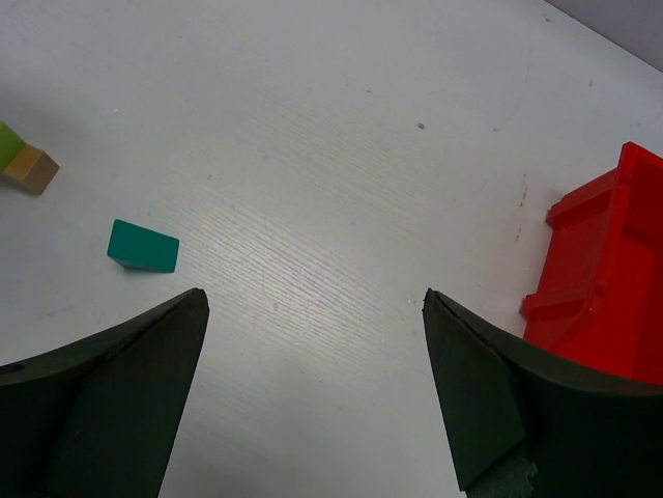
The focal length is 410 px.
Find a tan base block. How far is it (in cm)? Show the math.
Pixel: (31, 168)
Edges: (21, 184), (44, 151)
Apparent size = sqrt((44 - 21)^2 + (184 - 151)^2) = 40 px
Physical size: about 2.6 cm
Depth = focal length * physical size / apparent size = 410 * 2.6 / 40 = 26.6 cm
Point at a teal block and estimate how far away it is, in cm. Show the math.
Pixel: (139, 248)
Edges: (110, 239), (175, 261)
Apparent size = sqrt((175 - 110)^2 + (261 - 239)^2) = 69 px
Physical size: about 4.6 cm
Depth = focal length * physical size / apparent size = 410 * 4.6 / 69 = 27.3 cm
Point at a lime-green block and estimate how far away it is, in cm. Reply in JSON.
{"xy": [12, 144], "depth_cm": 26.2}
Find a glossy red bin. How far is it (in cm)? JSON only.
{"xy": [595, 310], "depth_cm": 25.6}
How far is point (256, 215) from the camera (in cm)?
31.3
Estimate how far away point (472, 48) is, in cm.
39.1
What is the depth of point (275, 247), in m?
0.310
